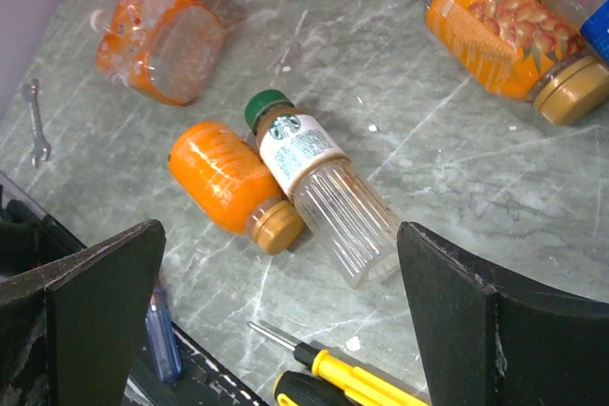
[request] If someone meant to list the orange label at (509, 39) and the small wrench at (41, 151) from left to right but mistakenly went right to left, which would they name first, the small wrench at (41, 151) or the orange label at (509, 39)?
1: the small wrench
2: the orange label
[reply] 2: the orange label
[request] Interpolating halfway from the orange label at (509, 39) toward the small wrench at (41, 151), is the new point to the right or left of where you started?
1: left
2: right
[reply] 1: left
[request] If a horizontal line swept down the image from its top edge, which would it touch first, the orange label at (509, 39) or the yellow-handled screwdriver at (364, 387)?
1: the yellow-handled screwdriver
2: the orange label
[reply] 2: the orange label
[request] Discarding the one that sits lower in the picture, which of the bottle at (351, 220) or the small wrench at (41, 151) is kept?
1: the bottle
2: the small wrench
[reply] 2: the small wrench
